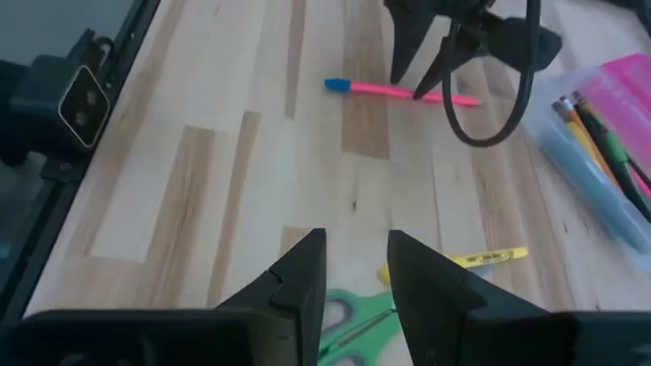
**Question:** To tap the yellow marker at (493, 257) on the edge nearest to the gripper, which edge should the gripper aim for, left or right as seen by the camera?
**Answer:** left

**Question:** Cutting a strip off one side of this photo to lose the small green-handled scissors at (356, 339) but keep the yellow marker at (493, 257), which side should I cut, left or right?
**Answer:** left

